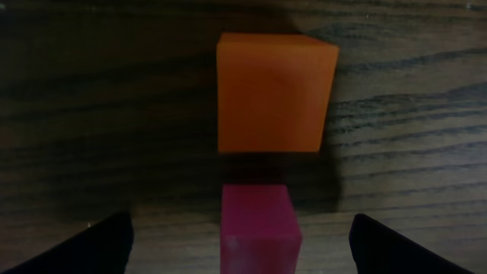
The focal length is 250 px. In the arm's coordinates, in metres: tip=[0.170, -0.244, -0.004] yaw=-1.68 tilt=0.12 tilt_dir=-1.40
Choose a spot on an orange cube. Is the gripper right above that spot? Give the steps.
Orange cube: at (275, 90)
Spot straight below the gripper: (238, 228)
Error right in the image ≈ 0.008 m
Error up in the image ≈ 0.059 m
Image right, in the arm's axes = (cos(yaw), sin(yaw)) = (cos(-1.68), sin(-1.68)) = (-0.109, -0.994)
Image up, in the arm's axes = (-sin(yaw), cos(yaw)) = (0.994, -0.109)
Move = error right · image right + error up · image up = 0.008 · (-0.109, -0.994) + 0.059 · (0.994, -0.109) = (0.058, -0.014) m
Goal = tip + move = (0.170, -0.244) + (0.058, -0.014) = (0.228, -0.258) m
Length of the move = √(0.058² + (-0.014)²) = 0.060 m
Lined up (within 0.02 m)? 0.060 ≥ 0.02, so no
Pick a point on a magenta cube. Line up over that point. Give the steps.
Magenta cube: at (259, 227)
Spot straight below the gripper: (238, 228)
Error right in the image ≈ 0.006 m
Error up in the image ≈ 0.014 m
Image right, in the arm's axes = (cos(yaw), sin(yaw)) = (cos(-1.68), sin(-1.68)) = (-0.109, -0.994)
Image up, in the arm's axes = (-sin(yaw), cos(yaw)) = (0.994, -0.109)
Move = error right · image right + error up · image up = 0.006 · (-0.109, -0.994) + 0.014 · (0.994, -0.109) = (0.013, -0.007) m
Goal = tip + move = (0.170, -0.244) + (0.013, -0.007) = (0.183, -0.251) m
Length of the move = √(0.013² + (-0.007)²) = 0.015 m
Lined up already (within 0.02 m)? 0.015 < 0.02, so yes
